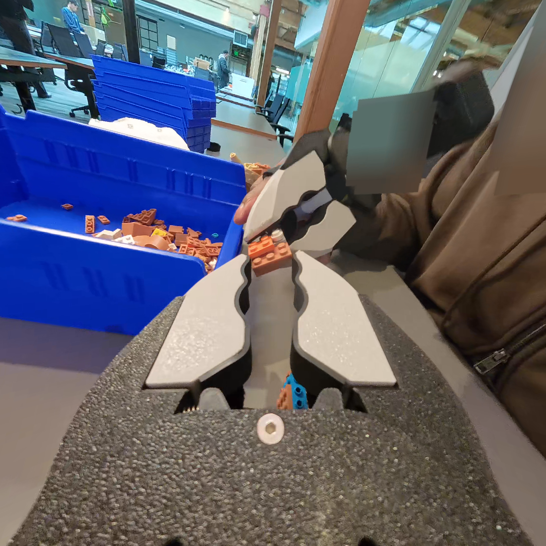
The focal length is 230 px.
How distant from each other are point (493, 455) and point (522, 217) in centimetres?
21.5

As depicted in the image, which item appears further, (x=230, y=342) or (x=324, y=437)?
(x=230, y=342)

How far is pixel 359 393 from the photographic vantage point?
60 millimetres

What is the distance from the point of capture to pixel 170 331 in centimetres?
7.8

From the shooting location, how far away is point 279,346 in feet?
0.71

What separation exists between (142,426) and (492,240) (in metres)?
0.34

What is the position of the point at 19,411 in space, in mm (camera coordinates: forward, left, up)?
(138, 153, -83)

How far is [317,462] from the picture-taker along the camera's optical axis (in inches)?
1.76

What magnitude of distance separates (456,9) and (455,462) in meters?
3.50

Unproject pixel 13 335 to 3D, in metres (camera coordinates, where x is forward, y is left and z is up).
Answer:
(0.169, 0.192, -0.046)

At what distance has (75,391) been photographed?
0.500ft

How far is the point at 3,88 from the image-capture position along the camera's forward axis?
11.962 feet

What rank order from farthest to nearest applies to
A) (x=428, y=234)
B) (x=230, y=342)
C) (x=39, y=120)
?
(x=428, y=234) > (x=39, y=120) > (x=230, y=342)

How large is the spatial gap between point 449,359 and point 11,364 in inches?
15.27

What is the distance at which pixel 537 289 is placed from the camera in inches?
8.27

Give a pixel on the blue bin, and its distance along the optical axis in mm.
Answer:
(97, 283), 143 mm

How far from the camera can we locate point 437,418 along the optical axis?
0.181 ft

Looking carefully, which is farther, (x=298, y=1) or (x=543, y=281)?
(x=298, y=1)
